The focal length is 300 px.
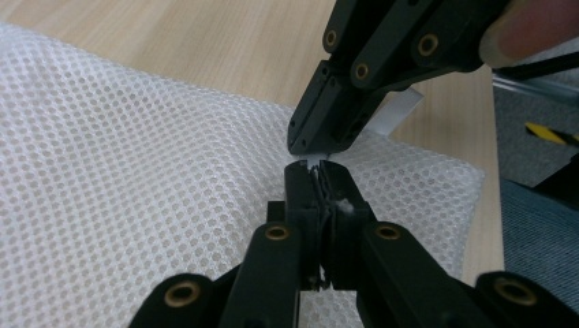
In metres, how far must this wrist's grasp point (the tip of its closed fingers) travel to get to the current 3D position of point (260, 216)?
0.03

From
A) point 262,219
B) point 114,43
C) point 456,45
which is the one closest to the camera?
point 456,45

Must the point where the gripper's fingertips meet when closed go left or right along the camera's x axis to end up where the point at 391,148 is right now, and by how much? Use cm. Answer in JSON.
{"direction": "right", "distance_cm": 3.5}

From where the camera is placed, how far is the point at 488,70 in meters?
0.17

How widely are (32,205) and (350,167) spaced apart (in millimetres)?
127

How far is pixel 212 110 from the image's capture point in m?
0.14

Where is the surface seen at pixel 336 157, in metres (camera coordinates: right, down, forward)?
(0.021, -0.003, 0.131)

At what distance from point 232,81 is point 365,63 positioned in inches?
3.27

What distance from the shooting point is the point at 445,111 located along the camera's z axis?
0.521ft

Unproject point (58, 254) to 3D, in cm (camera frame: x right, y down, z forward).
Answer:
(-8.4, 3.3, 10.7)

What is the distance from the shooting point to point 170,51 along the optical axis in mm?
158

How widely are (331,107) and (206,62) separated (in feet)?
0.28

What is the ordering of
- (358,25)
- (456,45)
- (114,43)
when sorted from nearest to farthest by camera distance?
(456,45) < (358,25) < (114,43)

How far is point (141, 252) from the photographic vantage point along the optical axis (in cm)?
11.0

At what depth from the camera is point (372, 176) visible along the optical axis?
0.12 meters

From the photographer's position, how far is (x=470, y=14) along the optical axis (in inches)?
2.61

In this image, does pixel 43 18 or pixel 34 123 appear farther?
pixel 43 18

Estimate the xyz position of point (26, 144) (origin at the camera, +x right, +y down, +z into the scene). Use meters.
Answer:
(-0.109, -0.008, 0.121)

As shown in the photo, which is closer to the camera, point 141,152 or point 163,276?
point 163,276

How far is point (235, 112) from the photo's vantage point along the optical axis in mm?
137

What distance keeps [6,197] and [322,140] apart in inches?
4.86

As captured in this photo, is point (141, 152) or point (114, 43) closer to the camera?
point (141, 152)

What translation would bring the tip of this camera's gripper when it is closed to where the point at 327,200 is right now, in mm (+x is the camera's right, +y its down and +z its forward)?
(0, 2, -38)

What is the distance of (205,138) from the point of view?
0.428 ft

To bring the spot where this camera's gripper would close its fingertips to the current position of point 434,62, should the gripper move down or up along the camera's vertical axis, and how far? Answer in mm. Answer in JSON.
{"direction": "up", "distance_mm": 33}

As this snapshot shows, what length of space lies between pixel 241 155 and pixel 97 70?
81 mm

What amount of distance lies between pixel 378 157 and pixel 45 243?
0.13 metres
